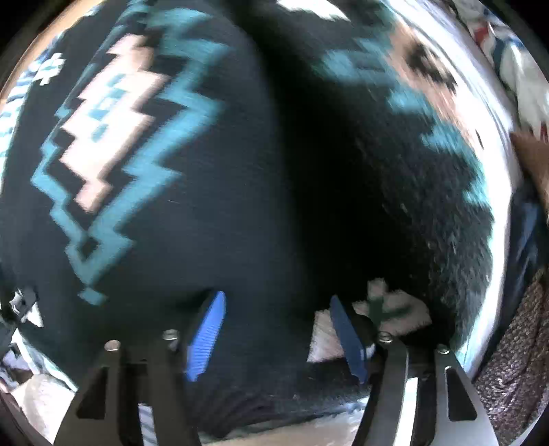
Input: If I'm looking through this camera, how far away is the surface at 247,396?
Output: around 119 mm
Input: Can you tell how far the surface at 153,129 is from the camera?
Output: around 94 mm
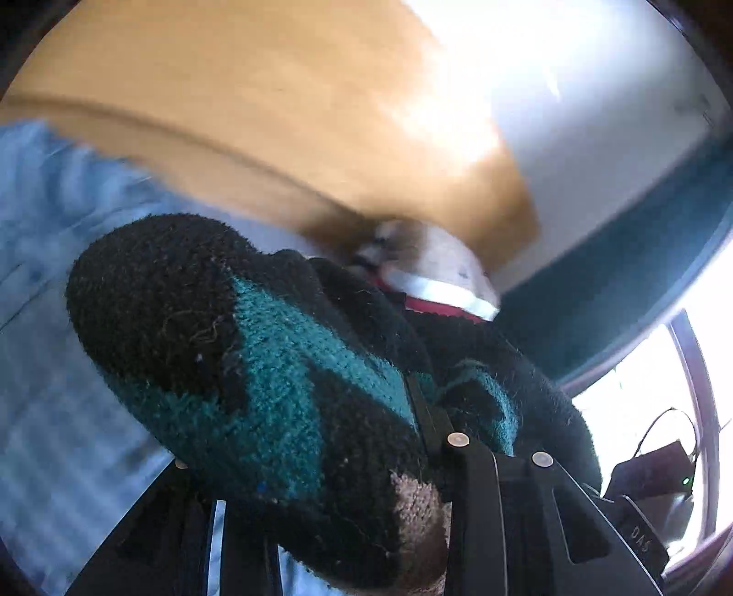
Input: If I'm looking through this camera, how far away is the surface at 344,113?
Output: around 354 mm
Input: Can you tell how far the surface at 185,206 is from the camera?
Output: around 326 mm
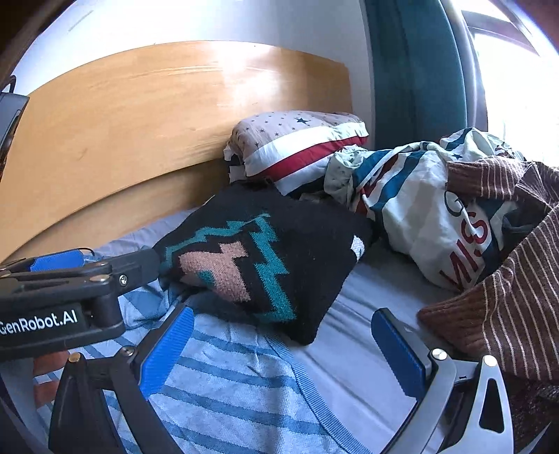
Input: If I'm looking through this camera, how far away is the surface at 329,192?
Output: around 567 mm
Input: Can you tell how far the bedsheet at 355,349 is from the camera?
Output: around 208 mm
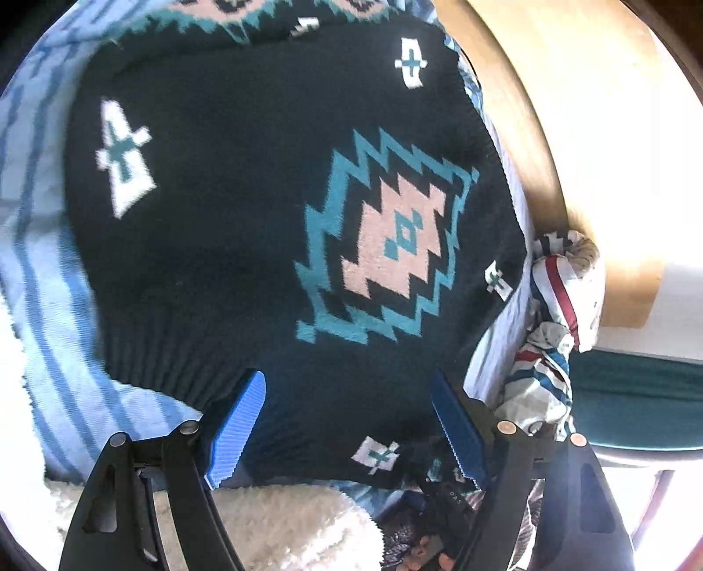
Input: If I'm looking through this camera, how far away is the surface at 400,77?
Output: around 241 mm
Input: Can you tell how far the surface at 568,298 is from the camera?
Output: around 546 mm
